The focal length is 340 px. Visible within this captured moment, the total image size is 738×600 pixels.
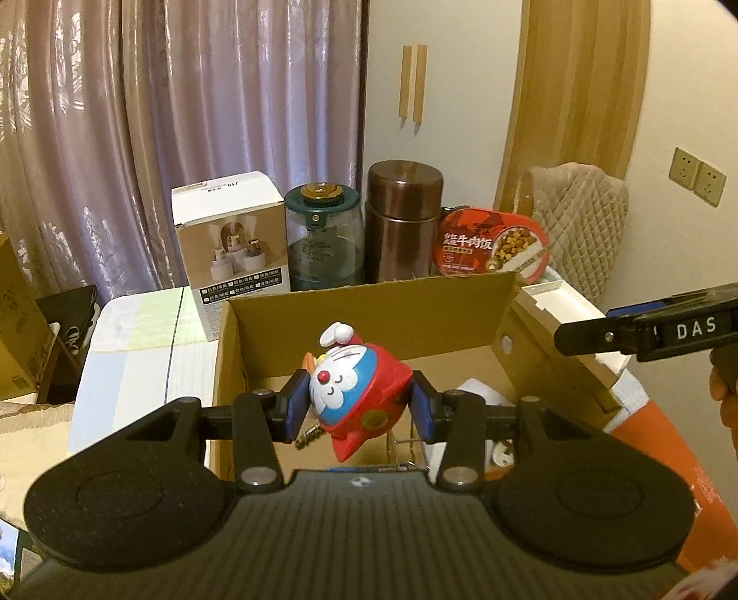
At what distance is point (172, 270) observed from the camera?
128.2cm

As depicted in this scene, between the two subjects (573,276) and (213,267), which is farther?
(573,276)

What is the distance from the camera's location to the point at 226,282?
0.40 metres

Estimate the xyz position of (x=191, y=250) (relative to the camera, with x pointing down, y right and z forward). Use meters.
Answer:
(-0.049, -0.192, 0.357)

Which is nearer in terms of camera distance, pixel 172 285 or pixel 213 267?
pixel 213 267

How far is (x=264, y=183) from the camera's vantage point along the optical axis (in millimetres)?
413

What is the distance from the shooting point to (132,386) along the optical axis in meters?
0.37

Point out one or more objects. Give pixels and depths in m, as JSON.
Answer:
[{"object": "brown canister", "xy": [404, 222], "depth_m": 0.464}, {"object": "red meal pack", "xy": [491, 247], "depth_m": 0.539}, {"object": "open cardboard box", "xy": [369, 300], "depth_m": 0.361}, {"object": "white product carton", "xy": [231, 249], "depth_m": 0.383}, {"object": "green-lidded jar", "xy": [323, 245], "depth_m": 0.443}]

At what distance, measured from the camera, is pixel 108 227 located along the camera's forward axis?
1116 mm

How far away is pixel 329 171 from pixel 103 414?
123.9 centimetres

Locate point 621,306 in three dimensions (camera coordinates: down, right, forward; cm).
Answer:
(3.8, 78.3, 82.0)

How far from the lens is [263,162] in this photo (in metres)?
1.21

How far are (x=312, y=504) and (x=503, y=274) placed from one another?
1.241 feet

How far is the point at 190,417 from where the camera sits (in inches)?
3.22

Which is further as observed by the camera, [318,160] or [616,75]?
[318,160]

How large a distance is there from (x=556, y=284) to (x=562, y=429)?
1.906ft

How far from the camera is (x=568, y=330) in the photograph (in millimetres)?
172

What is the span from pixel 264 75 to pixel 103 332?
100.6cm
